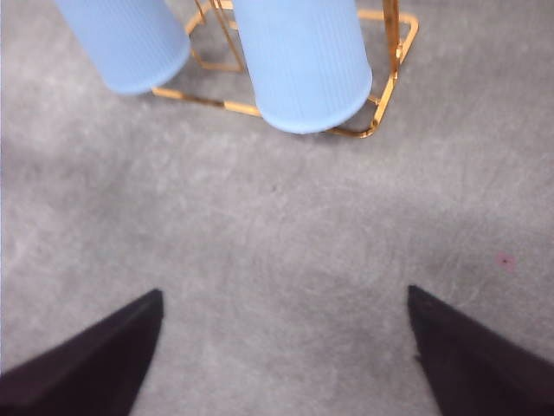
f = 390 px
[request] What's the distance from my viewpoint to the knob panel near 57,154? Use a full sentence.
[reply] The camera can't see the knob panel from here.
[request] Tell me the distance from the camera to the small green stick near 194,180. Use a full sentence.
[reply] I can't spot any small green stick.
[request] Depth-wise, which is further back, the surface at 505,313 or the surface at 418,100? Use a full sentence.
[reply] Between the surface at 505,313 and the surface at 418,100, the object deeper in the scene is the surface at 418,100.
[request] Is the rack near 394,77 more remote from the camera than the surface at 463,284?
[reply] yes
